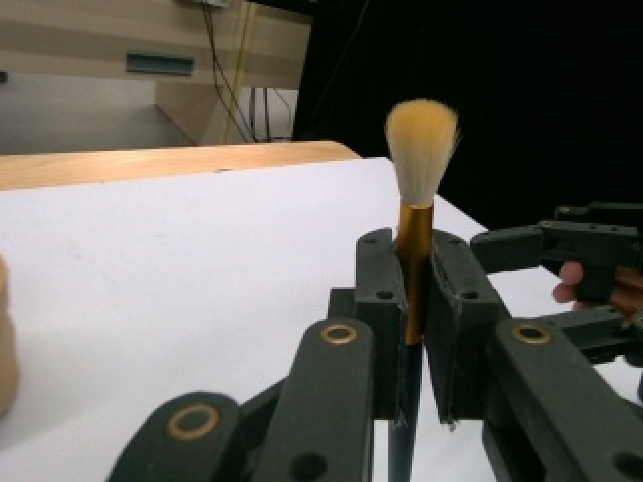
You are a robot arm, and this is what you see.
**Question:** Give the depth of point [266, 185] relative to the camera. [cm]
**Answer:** around 49.3 cm

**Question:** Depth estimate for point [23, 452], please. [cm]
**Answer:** around 21.6 cm

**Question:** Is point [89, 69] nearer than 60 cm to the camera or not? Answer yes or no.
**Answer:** no

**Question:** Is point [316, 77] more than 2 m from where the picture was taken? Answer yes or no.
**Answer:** no

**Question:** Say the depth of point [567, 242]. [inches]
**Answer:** around 8.7 in

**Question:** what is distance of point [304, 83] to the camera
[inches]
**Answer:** around 57.7 in

